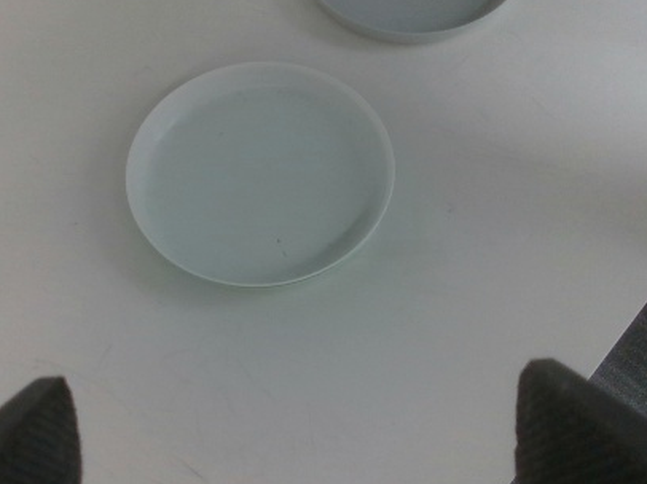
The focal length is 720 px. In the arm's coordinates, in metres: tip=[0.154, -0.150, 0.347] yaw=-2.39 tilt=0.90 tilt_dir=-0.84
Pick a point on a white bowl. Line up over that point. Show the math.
White bowl: at (258, 161)
Where the gripper would land: below the picture
Offset right in the picture ≈ -0.011 m
Offset up in the picture ≈ 0.293 m
Picture right, in the arm's axes = (cos(yaw), sin(yaw)) = (cos(-2.39), sin(-2.39)) = (-0.731, -0.683)
Picture up, in the arm's axes = (-sin(yaw), cos(yaw)) = (0.683, -0.731)
Move = offset right * picture right + offset up * picture up = -0.011 * (-0.731, -0.683) + 0.293 * (0.683, -0.731) = (0.208, -0.207) m
New position = tip + move = (0.154, -0.150) + (0.208, -0.207) = (0.362, -0.357) m
Distance to move = sqrt(0.208^2 + (-0.207)^2) = 0.293 m
Lined up before the move (within 0.02 m)? 0.293 >= 0.02, so no
